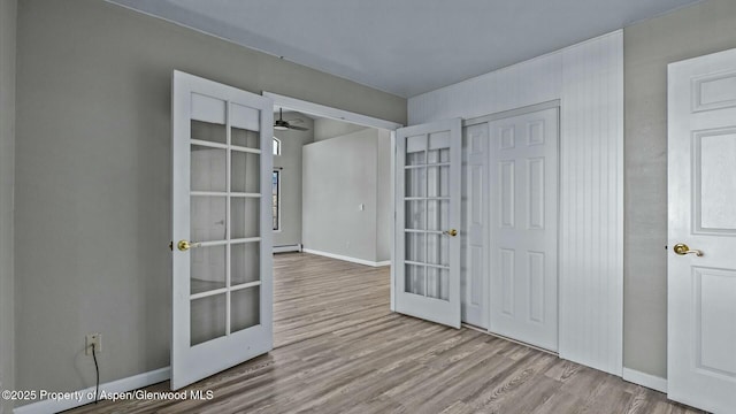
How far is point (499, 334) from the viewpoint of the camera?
11.3 feet

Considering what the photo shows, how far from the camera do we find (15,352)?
79.7 inches

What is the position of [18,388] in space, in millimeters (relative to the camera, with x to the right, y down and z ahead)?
(-2007, 1042, 2039)

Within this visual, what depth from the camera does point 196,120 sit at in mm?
2564

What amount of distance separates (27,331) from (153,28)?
2097mm

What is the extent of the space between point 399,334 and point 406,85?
2.64 m

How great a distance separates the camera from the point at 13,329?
6.55ft

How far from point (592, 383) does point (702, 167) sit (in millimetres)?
1614

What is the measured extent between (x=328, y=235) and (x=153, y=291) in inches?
241

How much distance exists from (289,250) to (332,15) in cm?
742

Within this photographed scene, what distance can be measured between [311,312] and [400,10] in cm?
324

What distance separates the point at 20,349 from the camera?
2.04m

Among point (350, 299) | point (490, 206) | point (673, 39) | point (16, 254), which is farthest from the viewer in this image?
point (350, 299)

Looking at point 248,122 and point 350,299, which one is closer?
point 248,122

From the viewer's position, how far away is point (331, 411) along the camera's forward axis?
7.13 ft

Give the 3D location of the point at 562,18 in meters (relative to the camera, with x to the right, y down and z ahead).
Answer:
(1.37, -1.32, 2.49)

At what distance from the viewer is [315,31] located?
272 centimetres

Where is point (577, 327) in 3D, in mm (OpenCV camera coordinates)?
(1687, 966, 2850)

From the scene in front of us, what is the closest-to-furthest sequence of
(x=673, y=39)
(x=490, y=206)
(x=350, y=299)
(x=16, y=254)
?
(x=16, y=254), (x=673, y=39), (x=490, y=206), (x=350, y=299)

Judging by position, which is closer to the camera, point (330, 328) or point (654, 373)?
point (654, 373)

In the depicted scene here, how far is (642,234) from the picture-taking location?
2529 mm

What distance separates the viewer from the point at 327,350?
309 cm

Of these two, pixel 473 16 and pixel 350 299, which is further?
pixel 350 299
